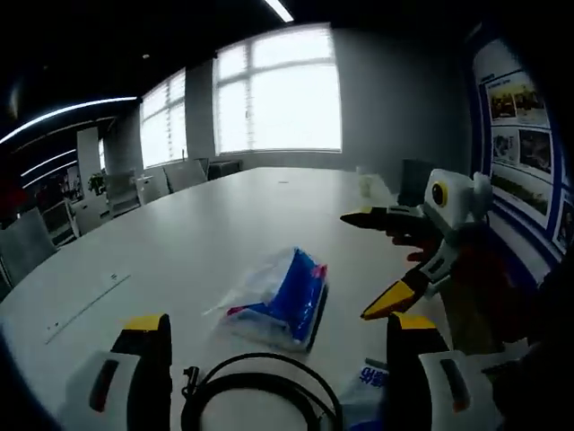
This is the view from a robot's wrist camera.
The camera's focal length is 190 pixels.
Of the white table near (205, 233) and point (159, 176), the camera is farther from point (159, 176).
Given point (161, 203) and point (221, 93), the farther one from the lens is point (221, 93).
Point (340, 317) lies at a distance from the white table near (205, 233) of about 38.8 centimeters.
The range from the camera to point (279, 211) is 60.4 centimeters.
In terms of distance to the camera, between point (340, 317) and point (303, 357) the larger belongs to point (340, 317).
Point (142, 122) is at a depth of 313.7 centimeters.
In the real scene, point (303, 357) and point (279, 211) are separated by 47.3 centimeters, point to point.
